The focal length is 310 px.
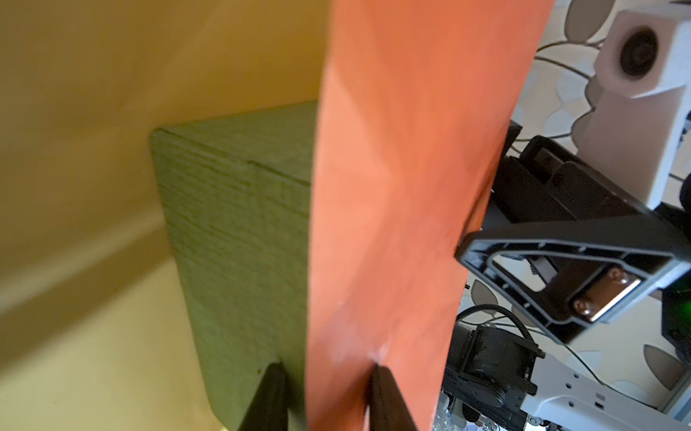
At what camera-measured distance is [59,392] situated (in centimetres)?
8.8

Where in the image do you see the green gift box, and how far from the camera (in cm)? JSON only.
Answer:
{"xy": [238, 245], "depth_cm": 7.9}

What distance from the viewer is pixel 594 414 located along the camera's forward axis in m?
0.380

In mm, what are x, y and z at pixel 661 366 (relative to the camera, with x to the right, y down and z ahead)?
(645, 289, 666)

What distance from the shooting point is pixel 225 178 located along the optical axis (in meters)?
0.071

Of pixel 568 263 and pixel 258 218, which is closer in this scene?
pixel 258 218

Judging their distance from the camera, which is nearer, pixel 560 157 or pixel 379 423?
pixel 379 423

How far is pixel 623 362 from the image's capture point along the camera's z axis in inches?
27.71

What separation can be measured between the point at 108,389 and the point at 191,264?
0.164 feet

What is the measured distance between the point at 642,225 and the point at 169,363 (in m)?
0.215

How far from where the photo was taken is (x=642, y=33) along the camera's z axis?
6.49 inches

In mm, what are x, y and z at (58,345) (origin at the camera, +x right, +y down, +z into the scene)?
(-83, 35, 85)

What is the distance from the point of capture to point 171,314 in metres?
0.113

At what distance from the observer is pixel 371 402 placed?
7.8 centimetres

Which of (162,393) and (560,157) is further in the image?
(560,157)

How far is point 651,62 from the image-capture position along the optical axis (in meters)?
0.162

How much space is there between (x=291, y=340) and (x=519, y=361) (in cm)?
44.5

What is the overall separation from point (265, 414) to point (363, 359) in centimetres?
2.8
